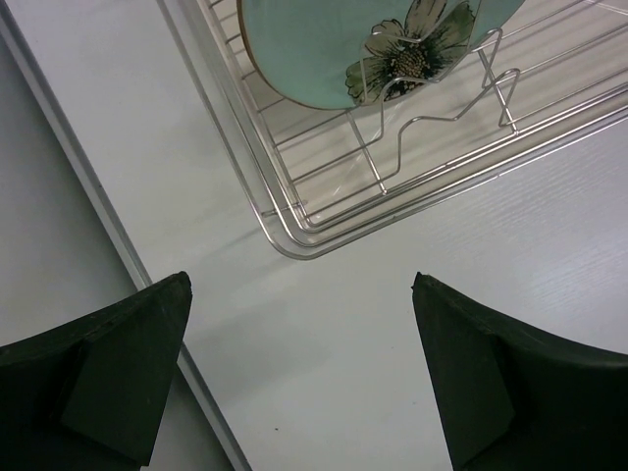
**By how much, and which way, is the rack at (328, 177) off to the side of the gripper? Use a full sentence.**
The lateral move that lines the hand up with the rack is 1.7 centimetres right.

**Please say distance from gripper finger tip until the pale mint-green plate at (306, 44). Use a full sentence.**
The pale mint-green plate lies roughly 15.0 centimetres from the fingertips.

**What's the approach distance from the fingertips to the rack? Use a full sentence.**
The fingertips would draw even with the rack after a forward move of 16.5 centimetres.

